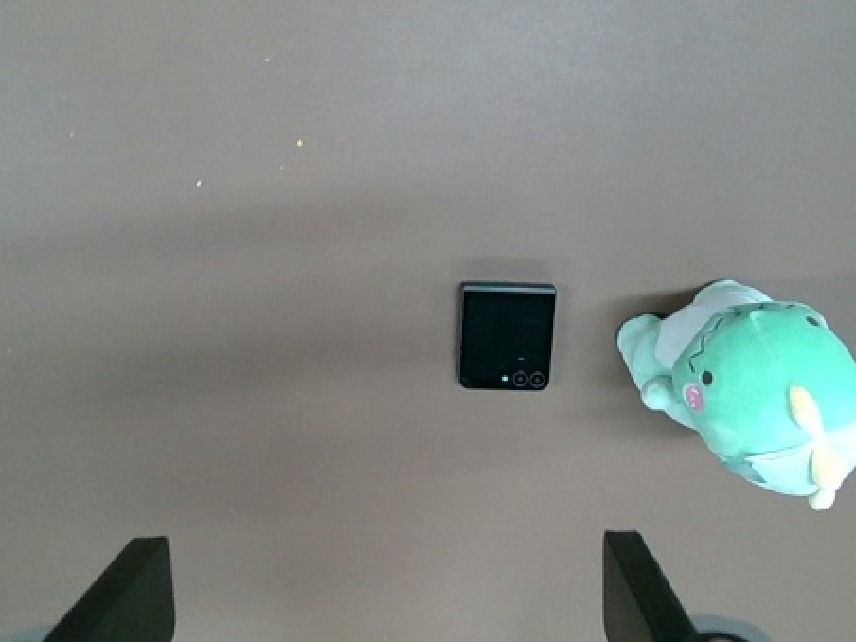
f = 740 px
With a tolerance of 5 cm, is the gripper pointed at the black phone at pixel x=504, y=353? Write 1 for yes and 0 for no. 0
how far do the fingers have to go forward to get to the black phone at pixel x=504, y=353
Report lengths in centimetres. Digits only. 39.7
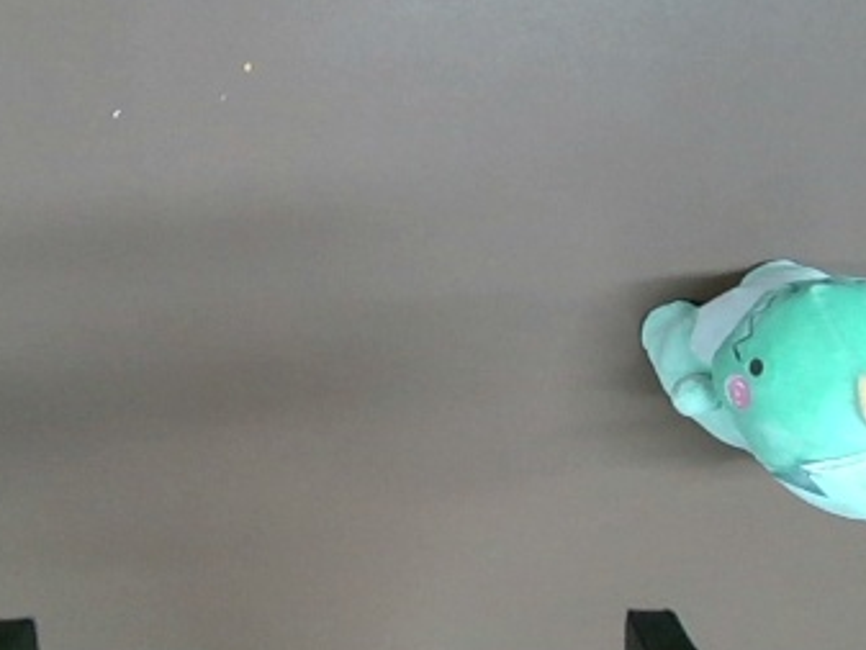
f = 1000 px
how far do the fingers have to go forward to get to the green plush toy at pixel x=808, y=368
Report lengths in centimetres. Digits only. 26.9
